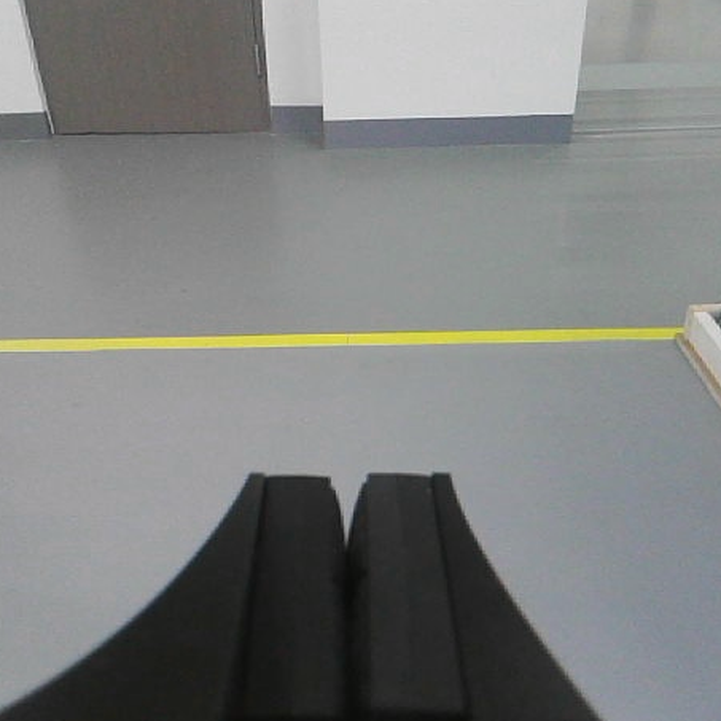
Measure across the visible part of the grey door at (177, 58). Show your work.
Actual span ≈ 90.7 cm
Endpoints: (35, 58), (265, 58)
Span in the image = 265 - 35 = 230 px
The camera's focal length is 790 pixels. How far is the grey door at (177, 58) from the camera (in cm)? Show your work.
Distance = focal length * actual span / span in the image = 790 * 90.7 / 230 = 311.5 cm
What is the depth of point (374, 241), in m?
2.30
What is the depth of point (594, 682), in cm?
106.4
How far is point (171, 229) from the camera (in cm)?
242.7
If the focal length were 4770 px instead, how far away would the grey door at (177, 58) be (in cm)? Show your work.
Distance = focal length * actual span / span in the image = 4770 * 90.7 / 230 = 1881.0 cm
